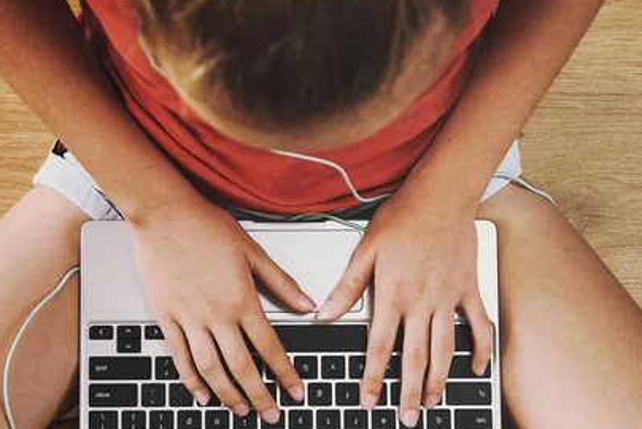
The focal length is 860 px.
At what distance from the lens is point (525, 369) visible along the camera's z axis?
698mm

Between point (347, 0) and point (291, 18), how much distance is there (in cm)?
2

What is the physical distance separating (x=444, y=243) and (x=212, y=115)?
0.31 metres

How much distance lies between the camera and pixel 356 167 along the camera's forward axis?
71 cm

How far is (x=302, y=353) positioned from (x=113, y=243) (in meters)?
0.18

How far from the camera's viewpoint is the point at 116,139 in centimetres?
67

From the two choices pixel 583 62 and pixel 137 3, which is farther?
pixel 583 62

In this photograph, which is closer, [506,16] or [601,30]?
[506,16]

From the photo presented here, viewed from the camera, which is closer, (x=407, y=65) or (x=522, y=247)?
(x=407, y=65)

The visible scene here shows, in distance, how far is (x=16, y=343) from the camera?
2.24ft

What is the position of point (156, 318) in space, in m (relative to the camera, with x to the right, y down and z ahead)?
(-0.13, 0.08, 0.69)

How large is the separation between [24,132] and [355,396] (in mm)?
472

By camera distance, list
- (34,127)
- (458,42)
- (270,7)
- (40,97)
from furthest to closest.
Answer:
1. (34,127)
2. (40,97)
3. (458,42)
4. (270,7)

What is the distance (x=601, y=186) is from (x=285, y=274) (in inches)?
16.3

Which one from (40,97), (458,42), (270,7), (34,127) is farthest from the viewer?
(34,127)

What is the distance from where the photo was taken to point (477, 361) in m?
0.69

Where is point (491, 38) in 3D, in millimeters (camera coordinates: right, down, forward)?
(137, -141, 700)

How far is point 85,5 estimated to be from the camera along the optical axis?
686 mm

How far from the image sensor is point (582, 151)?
3.06 ft

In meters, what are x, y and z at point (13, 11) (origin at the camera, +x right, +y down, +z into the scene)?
(-0.22, -0.15, 0.61)

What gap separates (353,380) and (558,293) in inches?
7.2

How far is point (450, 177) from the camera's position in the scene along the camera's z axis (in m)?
0.69

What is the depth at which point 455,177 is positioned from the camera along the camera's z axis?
2.25 ft
